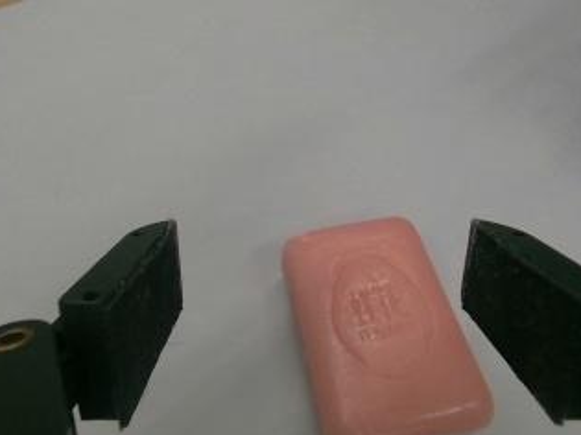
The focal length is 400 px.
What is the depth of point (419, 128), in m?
0.215
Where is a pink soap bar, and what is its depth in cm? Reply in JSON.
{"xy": [401, 391], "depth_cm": 11.8}
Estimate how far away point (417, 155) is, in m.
0.204
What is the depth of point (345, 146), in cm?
20.9
